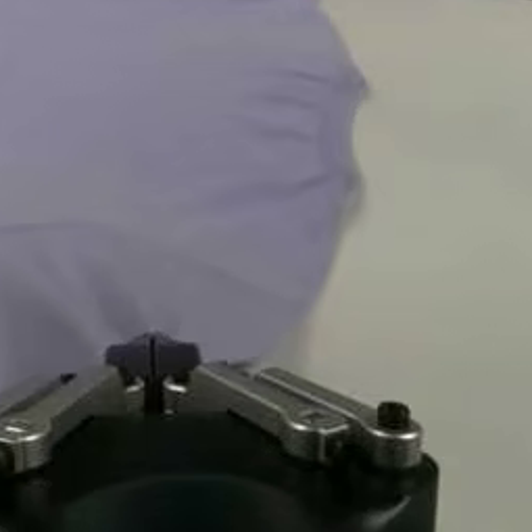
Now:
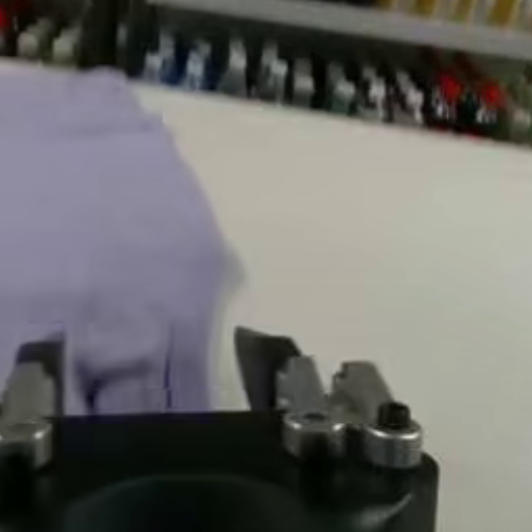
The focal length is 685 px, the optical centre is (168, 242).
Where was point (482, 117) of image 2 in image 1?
out of view
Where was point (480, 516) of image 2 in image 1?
[512, 246]
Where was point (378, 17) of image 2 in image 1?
out of view
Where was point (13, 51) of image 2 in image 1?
out of view
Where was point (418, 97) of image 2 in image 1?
out of view
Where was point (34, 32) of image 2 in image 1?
out of view
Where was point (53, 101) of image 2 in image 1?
out of view
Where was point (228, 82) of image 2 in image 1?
out of view
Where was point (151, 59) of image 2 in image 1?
out of view
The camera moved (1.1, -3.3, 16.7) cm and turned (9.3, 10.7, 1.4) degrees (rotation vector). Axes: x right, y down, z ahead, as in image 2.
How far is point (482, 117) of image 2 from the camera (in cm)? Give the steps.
Match in image 1: out of view, so can't triangulate
Depth ~ 133.3 cm
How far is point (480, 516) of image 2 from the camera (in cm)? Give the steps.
Match in image 1: (512, 246)
Lens distortion: small
Corrected for the turn = (512, 246) rotated by (-9.3, -10.7, -1.4) degrees = (368, 348)
Parallax in y = 348 - 516 = -168 px
Pixels from centre = 348 - 242 = 106 px
Depth = (focal length * move down - pixels from centre * move ahead) / parallax = (685 * (-3.3) - 106 * 16.7) / (-168) = (-2260.5 - 1770.2) / (-168) = -4030.7 / (-168) = 24.0 cm
